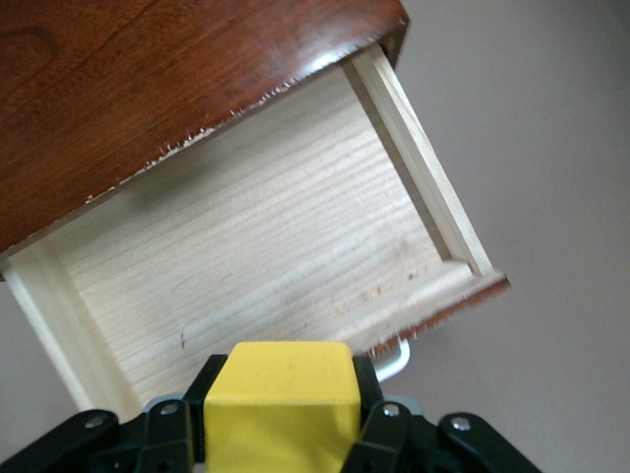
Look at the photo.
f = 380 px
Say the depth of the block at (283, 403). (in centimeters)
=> approx. 11.4 centimeters
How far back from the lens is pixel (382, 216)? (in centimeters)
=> approx. 32.4 centimeters
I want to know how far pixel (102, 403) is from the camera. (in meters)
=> approx. 0.298 meters
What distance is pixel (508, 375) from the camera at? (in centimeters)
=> approx. 43.4 centimeters
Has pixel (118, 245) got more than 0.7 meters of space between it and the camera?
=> nope
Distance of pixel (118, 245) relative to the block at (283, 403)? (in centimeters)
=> approx. 26.9 centimeters
